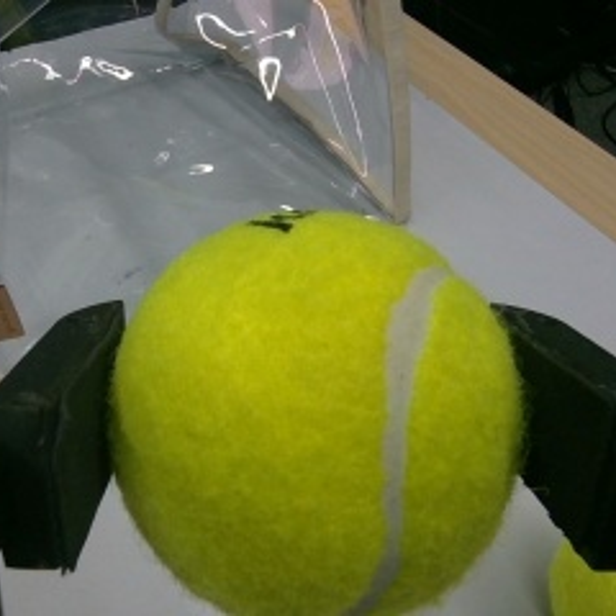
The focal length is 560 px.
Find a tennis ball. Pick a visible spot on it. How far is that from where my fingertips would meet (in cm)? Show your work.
Where the fingertips would meet: at (301, 350), depth ≈ 11.2 cm
Tennis ball: at (316, 427), depth ≈ 6.7 cm
Forward = object depth - fingertip depth = 6.7 - 11.2 = -4.5 cm
Right of the fingertips ≈ -0.2 cm
Down from the fingertips ≈ 0.6 cm
Total distance = sqrt(forward^2 + right^2 + down^2) = sqrt((-4.5)^2 + (-0.2)^2 + 0.6^2) = 4.5 cm
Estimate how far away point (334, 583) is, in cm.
6.9
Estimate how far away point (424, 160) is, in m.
0.36
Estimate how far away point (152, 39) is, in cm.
42.5
